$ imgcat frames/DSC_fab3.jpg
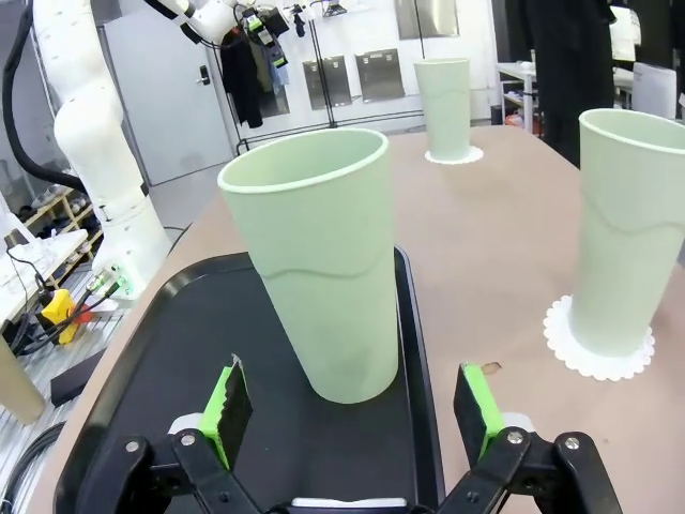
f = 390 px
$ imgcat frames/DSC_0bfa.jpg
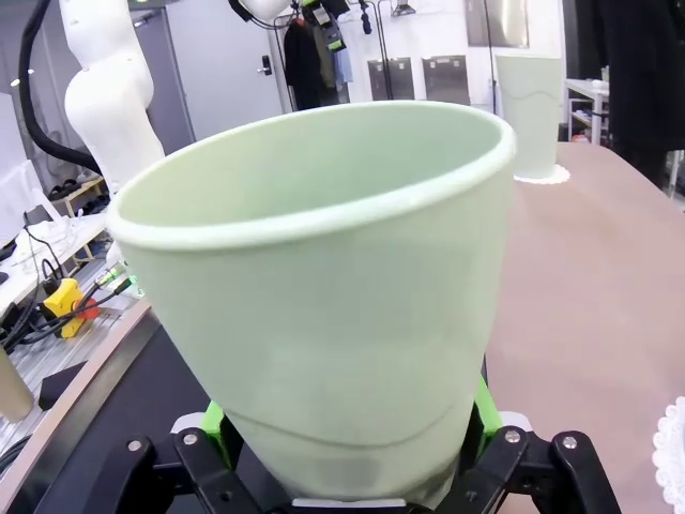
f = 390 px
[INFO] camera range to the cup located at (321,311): 5.1 cm
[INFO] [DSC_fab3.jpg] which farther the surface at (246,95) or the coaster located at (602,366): the surface at (246,95)
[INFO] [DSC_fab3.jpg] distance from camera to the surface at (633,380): 21.0 cm
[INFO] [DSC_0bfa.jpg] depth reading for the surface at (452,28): 294.9 cm
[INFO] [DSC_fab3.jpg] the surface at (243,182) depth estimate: 20.2 cm
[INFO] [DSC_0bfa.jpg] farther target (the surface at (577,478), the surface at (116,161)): the surface at (116,161)
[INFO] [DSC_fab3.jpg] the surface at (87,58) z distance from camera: 47.0 cm
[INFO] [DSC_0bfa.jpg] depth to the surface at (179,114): 391.4 cm
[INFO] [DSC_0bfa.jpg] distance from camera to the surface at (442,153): 9.6 cm
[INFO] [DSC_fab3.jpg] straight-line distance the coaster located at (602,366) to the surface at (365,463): 17.5 cm
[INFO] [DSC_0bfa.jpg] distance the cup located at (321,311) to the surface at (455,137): 6.2 cm
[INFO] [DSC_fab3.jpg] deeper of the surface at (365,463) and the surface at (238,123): the surface at (238,123)
